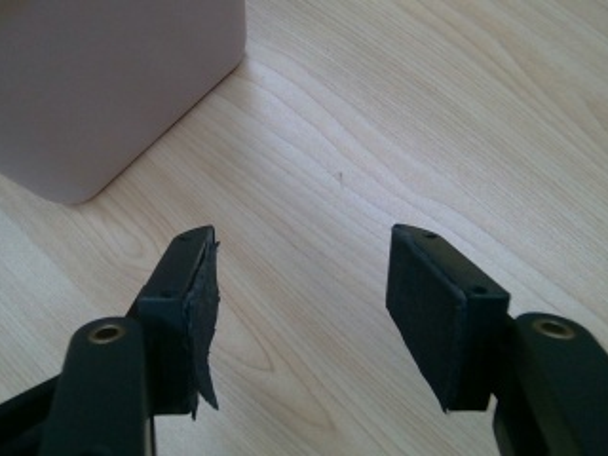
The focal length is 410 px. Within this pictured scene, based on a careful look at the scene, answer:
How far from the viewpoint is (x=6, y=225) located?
21.1 cm

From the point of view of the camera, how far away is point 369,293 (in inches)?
8.56

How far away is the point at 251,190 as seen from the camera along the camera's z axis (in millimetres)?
226

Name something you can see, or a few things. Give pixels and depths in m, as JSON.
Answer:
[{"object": "pink box", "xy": [71, 86], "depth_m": 0.149}]

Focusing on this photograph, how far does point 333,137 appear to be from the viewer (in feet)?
0.782

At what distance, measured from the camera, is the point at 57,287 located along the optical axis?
0.205 metres

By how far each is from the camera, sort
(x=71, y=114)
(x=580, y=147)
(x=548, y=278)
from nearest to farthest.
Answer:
(x=71, y=114), (x=548, y=278), (x=580, y=147)

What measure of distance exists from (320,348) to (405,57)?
0.584ft

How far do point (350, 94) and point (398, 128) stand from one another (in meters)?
0.034

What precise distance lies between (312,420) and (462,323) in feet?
0.491

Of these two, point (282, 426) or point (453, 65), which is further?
point (453, 65)

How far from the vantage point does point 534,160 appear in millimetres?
244

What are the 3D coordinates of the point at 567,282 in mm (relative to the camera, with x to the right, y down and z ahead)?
(137, 28, 226)

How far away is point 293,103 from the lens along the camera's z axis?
24.2 centimetres

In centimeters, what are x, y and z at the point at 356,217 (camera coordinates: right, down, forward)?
(2.8, -0.6, 22.7)

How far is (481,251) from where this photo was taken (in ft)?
0.747

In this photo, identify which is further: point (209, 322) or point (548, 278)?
point (548, 278)

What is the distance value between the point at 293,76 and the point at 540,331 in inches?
8.31
